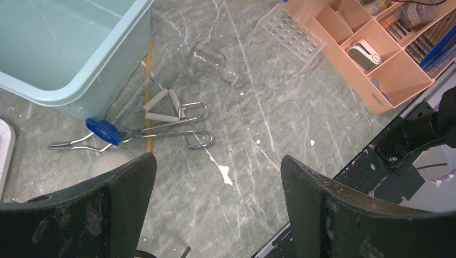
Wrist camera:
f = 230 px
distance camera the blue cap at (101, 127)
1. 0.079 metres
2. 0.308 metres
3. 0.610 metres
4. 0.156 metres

2

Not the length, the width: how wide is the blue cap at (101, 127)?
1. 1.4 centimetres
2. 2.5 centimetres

2

